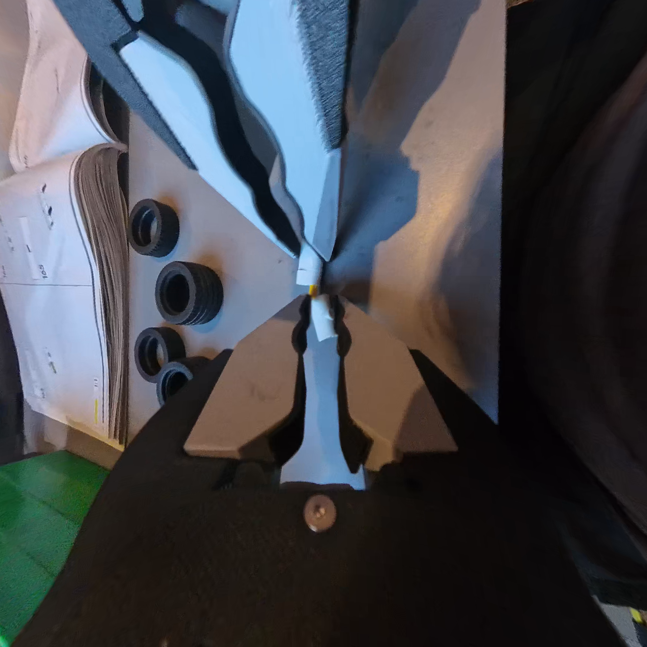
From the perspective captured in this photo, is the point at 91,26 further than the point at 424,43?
No

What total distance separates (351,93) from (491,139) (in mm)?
78

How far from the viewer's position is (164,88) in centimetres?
9.4

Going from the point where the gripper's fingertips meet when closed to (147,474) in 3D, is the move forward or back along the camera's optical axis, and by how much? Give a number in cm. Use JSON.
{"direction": "back", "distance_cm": 9.3}

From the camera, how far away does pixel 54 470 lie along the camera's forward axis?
0.840ft

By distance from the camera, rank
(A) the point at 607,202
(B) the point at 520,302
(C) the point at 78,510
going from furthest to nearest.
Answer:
1. (C) the point at 78,510
2. (B) the point at 520,302
3. (A) the point at 607,202

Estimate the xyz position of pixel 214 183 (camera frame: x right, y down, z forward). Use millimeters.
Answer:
(-49, -64, 123)

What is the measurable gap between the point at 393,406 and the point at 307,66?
0.321 feet

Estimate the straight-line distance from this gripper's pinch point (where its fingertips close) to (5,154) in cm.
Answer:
48.9

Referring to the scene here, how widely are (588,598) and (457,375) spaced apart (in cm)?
9.1

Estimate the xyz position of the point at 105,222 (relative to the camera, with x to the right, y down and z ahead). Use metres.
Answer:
(-0.179, -0.083, 0.223)

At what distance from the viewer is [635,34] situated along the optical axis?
0.516 ft

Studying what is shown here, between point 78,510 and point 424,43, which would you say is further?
point 78,510

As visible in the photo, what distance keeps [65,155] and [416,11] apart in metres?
0.281

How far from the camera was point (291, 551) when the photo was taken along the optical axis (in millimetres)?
45

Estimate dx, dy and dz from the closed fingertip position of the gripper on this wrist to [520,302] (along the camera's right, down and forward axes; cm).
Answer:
(11.8, 0.2, 1.0)

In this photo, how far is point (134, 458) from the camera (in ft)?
0.204

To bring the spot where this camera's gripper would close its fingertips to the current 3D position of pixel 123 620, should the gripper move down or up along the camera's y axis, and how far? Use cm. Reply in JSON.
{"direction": "down", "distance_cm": 5.7}

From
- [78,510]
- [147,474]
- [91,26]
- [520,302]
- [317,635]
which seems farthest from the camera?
[78,510]

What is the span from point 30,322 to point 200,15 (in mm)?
329

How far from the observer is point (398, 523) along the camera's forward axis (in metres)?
0.048

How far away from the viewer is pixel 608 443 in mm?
125

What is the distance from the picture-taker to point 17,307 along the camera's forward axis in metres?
0.283

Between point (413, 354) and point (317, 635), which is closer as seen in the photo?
point (317, 635)

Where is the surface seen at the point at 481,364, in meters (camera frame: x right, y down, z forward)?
(0.073, 0.019, 0.125)

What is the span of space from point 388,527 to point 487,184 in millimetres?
138

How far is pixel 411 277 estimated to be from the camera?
138 millimetres
